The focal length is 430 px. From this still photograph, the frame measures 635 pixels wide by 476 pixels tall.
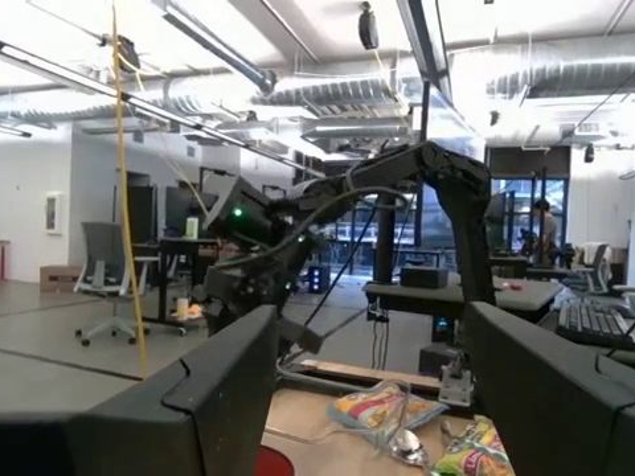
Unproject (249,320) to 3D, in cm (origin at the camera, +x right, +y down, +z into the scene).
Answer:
(-1.5, 1.8, 9.5)

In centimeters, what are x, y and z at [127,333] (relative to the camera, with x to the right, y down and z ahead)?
(-178.3, 90.3, 405.4)

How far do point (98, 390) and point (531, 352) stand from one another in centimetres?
321.2

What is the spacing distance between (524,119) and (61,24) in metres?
4.731

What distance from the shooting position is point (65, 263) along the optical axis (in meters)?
5.717

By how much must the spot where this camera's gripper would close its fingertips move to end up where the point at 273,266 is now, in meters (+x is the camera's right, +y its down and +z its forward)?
(-0.064, 0.013, 0.393)

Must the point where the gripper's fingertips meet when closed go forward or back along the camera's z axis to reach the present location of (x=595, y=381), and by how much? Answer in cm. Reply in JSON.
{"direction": "back", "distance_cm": 4.5}

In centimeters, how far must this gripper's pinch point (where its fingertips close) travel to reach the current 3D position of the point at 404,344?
379.9

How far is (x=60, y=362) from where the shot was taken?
3240 mm

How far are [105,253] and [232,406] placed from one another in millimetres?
4086

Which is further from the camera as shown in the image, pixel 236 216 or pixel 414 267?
pixel 414 267

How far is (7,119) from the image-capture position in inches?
222.67

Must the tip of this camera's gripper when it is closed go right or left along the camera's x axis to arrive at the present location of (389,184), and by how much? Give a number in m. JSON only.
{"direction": "right", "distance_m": 0.086}

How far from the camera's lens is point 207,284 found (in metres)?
0.474

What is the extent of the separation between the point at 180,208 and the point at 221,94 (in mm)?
1371

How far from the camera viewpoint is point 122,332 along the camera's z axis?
411.7 centimetres

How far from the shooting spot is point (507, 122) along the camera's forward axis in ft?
15.448

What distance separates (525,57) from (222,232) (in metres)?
4.089

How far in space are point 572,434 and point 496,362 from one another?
2.3cm

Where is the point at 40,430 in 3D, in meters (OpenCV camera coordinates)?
(-0.023, 0.016, 0.036)

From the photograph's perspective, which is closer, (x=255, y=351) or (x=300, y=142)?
(x=255, y=351)

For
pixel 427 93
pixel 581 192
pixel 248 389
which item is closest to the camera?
pixel 248 389

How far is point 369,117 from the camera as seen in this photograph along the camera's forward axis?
5078 mm

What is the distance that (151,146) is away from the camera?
5433 millimetres

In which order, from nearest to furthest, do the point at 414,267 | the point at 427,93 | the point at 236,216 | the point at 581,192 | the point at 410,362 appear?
the point at 236,216 < the point at 427,93 < the point at 414,267 < the point at 410,362 < the point at 581,192

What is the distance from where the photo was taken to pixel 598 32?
3.574m

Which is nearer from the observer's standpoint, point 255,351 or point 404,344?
point 255,351
